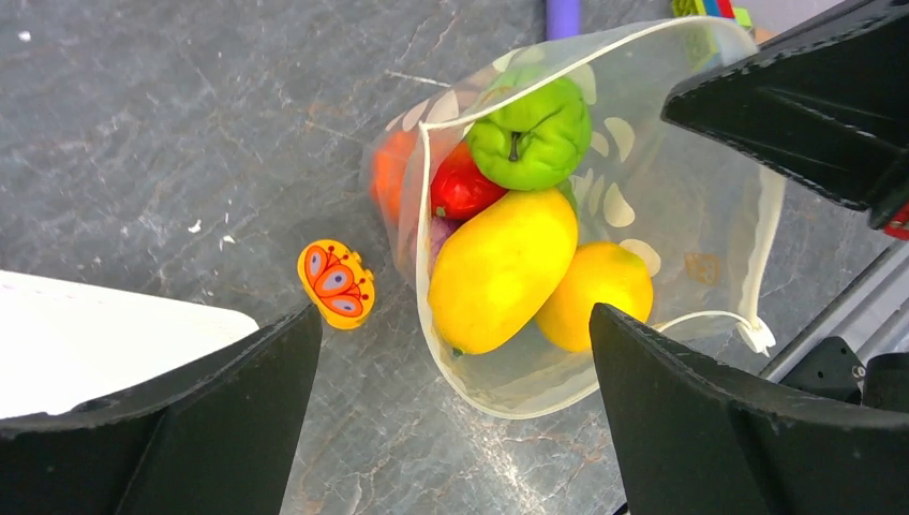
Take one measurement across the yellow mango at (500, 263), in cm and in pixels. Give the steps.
Physical size ≈ 6.1 cm
Endpoints: (463, 225), (542, 305)
Size in pixels = √((542 - 463)² + (305 - 225)²) = 112 px
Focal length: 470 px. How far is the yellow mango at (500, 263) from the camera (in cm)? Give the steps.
Distance from the camera = focal length × physical size / size in pixels = 470 × 6.1 / 112 = 25.6 cm
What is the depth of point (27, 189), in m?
0.323
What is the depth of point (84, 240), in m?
0.322
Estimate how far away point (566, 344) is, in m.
0.287
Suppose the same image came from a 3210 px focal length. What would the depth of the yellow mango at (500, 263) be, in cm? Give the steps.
Distance from the camera = focal length × physical size / size in pixels = 3210 × 6.1 / 112 = 174.8 cm
